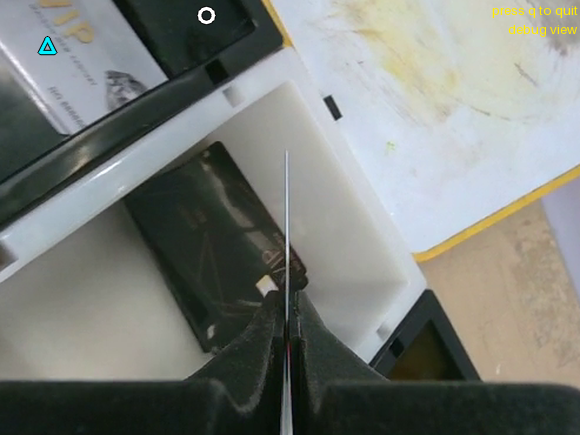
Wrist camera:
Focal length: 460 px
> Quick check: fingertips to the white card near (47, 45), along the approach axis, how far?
107 millimeters.
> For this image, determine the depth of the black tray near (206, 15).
183 millimeters.
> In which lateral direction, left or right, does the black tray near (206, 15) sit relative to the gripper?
Left.
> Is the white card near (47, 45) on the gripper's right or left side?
Left.
